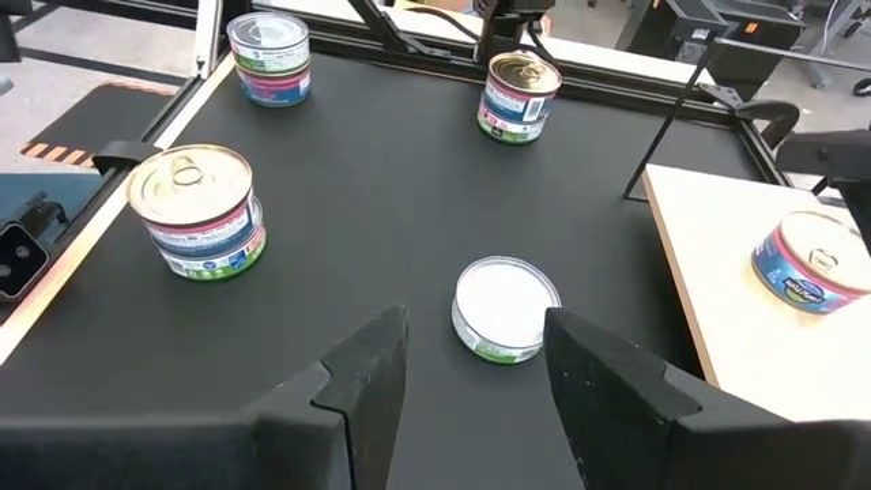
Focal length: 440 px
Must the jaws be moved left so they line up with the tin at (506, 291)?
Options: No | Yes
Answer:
No
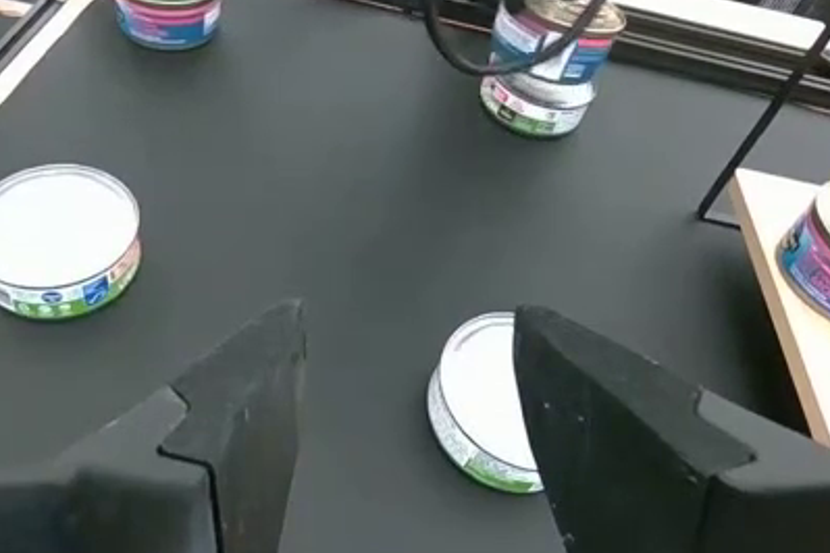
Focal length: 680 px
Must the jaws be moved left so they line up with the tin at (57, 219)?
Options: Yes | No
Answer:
Yes
